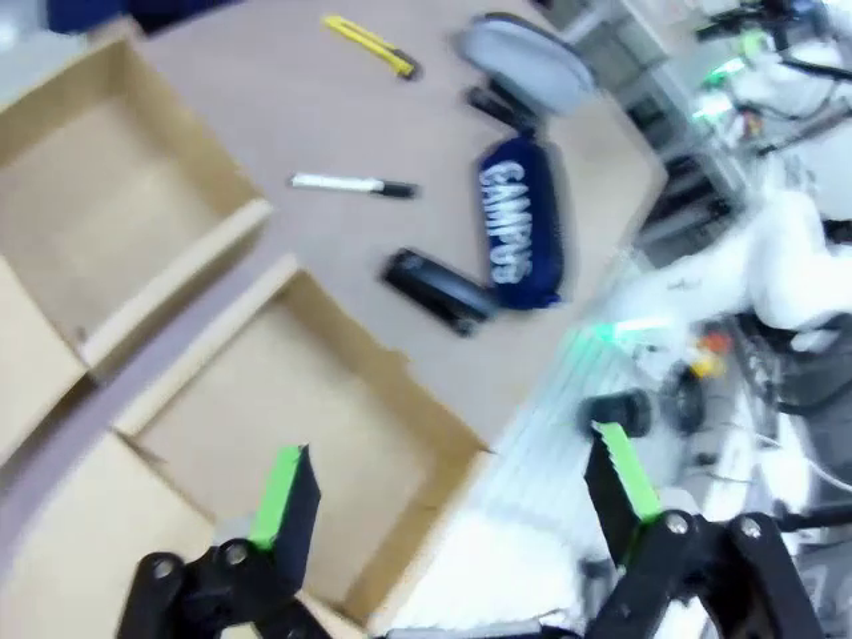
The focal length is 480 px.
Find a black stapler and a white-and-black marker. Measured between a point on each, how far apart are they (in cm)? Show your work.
Black stapler: at (433, 290), depth ≈ 47.5 cm
White-and-black marker: at (353, 187), depth ≈ 49.7 cm
Gap in the image plane ≈ 14.1 cm
Depth gap = 49.7 - 47.5 = 2.2 cm
Distance = sqrt(gap in the image plane^2 + depth gap^2) = sqrt(14.1^2 + 2.2^2) = 14.3 cm
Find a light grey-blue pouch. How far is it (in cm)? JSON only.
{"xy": [526, 60], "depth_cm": 64.9}
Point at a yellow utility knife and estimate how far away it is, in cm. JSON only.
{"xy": [373, 44], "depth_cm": 56.4}
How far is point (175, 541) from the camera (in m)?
0.26
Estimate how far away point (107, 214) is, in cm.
35.8
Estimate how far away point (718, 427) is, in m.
0.90
